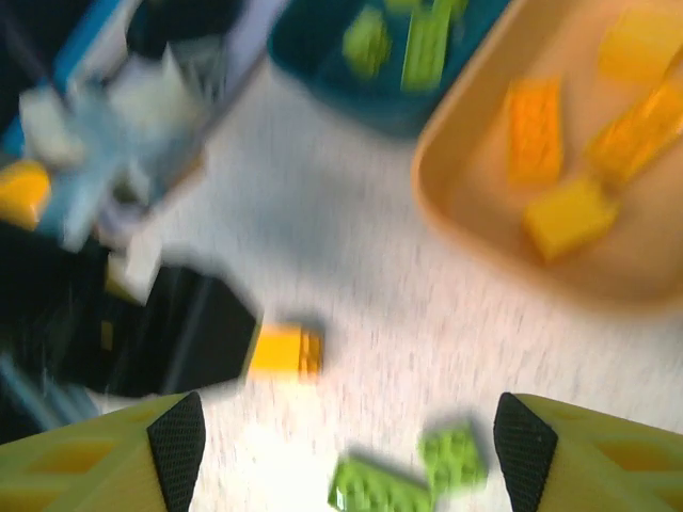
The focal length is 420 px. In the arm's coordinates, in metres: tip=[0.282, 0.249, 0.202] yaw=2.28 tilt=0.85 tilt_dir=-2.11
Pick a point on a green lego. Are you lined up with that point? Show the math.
Green lego: at (364, 488)
Where the gripper would land, going straight down: (452, 408)
Error right in the image ≈ -0.056 m
Error up in the image ≈ -0.045 m
Image right, in the arm's axes = (cos(yaw), sin(yaw)) = (cos(2.28), sin(2.28)) = (-0.651, 0.759)
Image up, in the arm's axes = (-sin(yaw), cos(yaw)) = (-0.759, -0.651)
Move = error right · image right + error up · image up = -0.056 · (-0.651, 0.759) + (-0.045) · (-0.759, -0.651) = (0.071, -0.013) m
Target = tip + move = (0.282, 0.249) + (0.071, -0.013) = (0.353, 0.236) m
Distance to move = √(0.071² + (-0.013)²) = 0.072 m
Lined up (within 0.02 m)? 0.072 ≥ 0.02, so no
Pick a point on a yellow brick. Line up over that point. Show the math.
Yellow brick: at (572, 216)
Where the gripper would land, going straight down: (452, 408)
Error right in the image ≈ 0.081 m
Error up in the image ≈ 0.103 m
Image right, in the arm's axes = (cos(yaw), sin(yaw)) = (cos(2.28), sin(2.28)) = (-0.651, 0.759)
Image up, in the arm's axes = (-sin(yaw), cos(yaw)) = (-0.759, -0.651)
Move = error right · image right + error up · image up = 0.081 · (-0.651, 0.759) + 0.103 · (-0.759, -0.651) = (-0.131, -0.006) m
Target = tip + move = (0.282, 0.249) + (-0.131, -0.006) = (0.151, 0.243) m
Distance to move = √((-0.131)² + (-0.006)²) = 0.131 m
Lined up to begin with (within 0.02 m)? 0.131 ≥ 0.02, so no
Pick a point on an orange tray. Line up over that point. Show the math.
Orange tray: at (630, 272)
Where the gripper would land, going straight down: (452, 408)
Error right in the image ≈ 0.111 m
Error up in the image ≈ 0.076 m
Image right, in the arm's axes = (cos(yaw), sin(yaw)) = (cos(2.28), sin(2.28)) = (-0.651, 0.759)
Image up, in the arm's axes = (-sin(yaw), cos(yaw)) = (-0.759, -0.651)
Move = error right · image right + error up · image up = 0.111 · (-0.651, 0.759) + 0.076 · (-0.759, -0.651) = (-0.130, 0.035) m
Target = tip + move = (0.282, 0.249) + (-0.130, 0.035) = (0.152, 0.284) m
Distance to move = √((-0.130)² + 0.035²) = 0.135 m
Lined up to begin with (within 0.02 m)? 0.135 ≥ 0.02, so no
